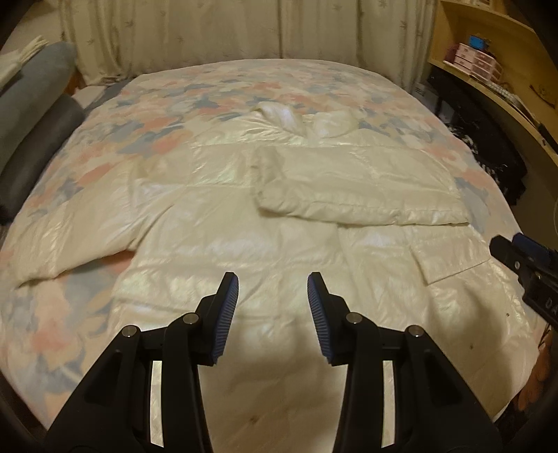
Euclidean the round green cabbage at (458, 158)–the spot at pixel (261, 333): No round green cabbage in view
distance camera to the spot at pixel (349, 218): 284 millimetres
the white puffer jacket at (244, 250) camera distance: 256 millimetres
